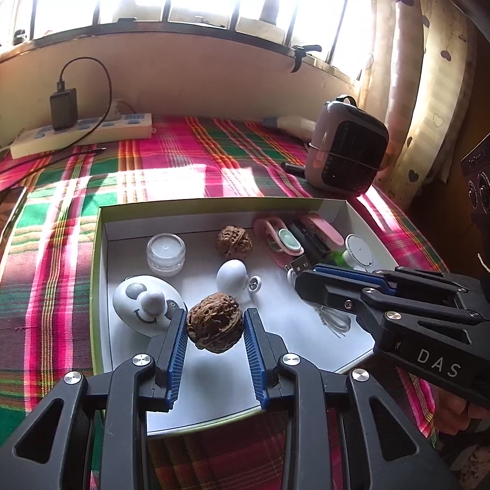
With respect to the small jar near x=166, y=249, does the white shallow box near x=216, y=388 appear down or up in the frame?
down
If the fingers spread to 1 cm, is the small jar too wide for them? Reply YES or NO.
YES.
